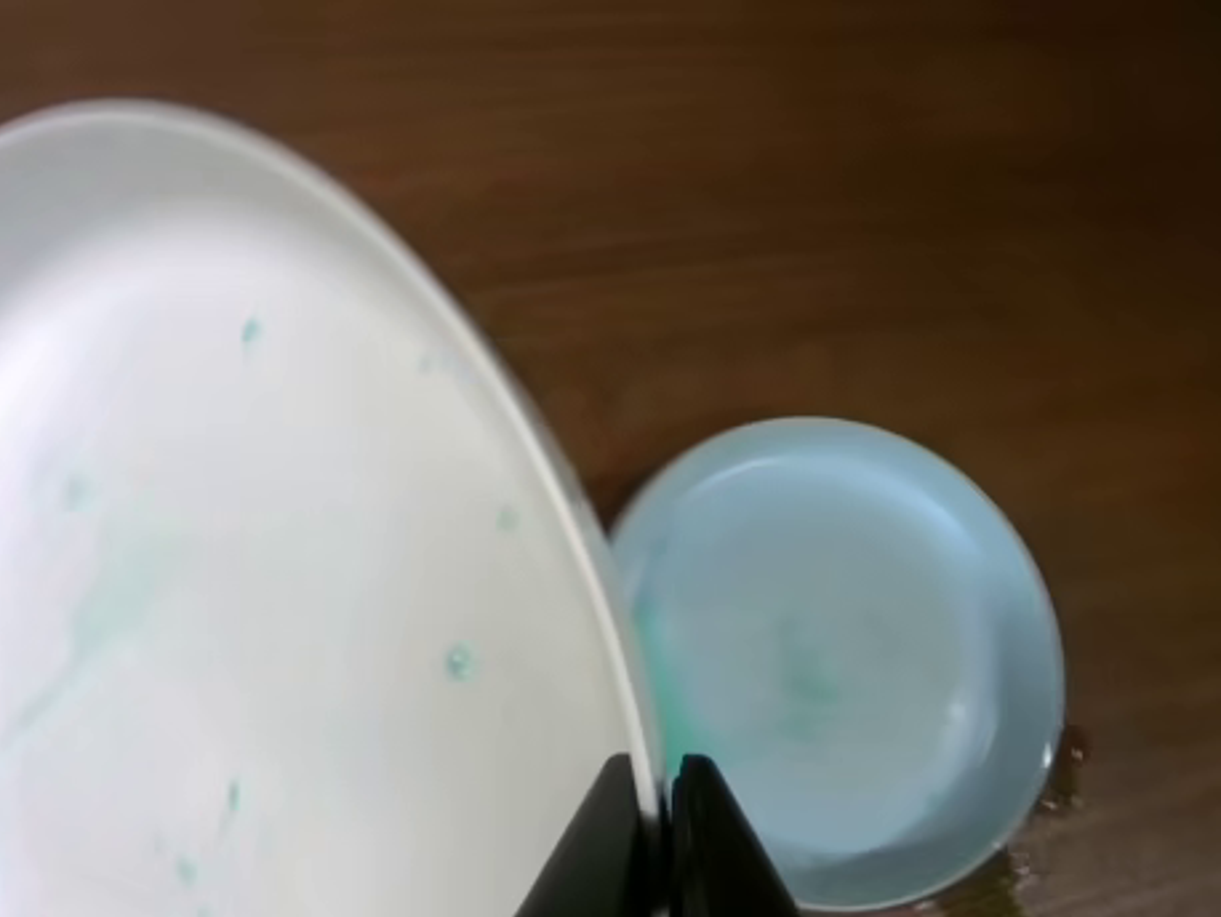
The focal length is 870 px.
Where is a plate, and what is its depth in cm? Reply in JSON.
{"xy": [846, 627], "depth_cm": 34.5}
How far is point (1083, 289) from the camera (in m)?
0.43
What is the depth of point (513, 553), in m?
0.10
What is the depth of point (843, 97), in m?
0.45
